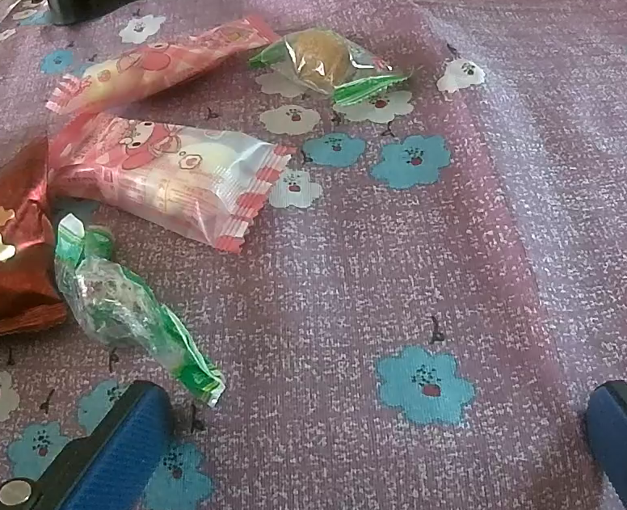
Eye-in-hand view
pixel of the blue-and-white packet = Blue-and-white packet not visible
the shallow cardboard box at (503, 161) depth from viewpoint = No shallow cardboard box in this image
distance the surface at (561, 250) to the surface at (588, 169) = 4 centimeters
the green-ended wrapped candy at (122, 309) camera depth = 11 centimeters
